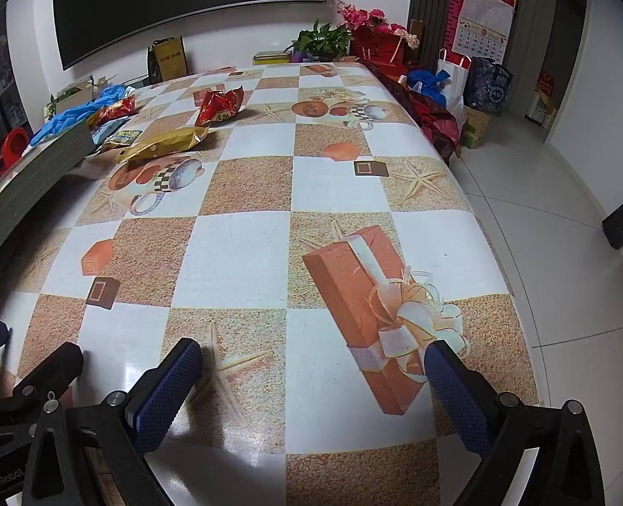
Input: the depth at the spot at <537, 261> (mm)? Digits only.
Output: 820
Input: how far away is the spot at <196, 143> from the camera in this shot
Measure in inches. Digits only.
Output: 8.1
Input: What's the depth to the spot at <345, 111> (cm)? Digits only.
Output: 26.0
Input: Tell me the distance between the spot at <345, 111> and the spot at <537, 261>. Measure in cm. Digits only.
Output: 107.0
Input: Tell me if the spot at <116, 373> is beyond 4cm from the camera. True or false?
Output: True
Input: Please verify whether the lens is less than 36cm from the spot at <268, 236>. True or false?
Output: True
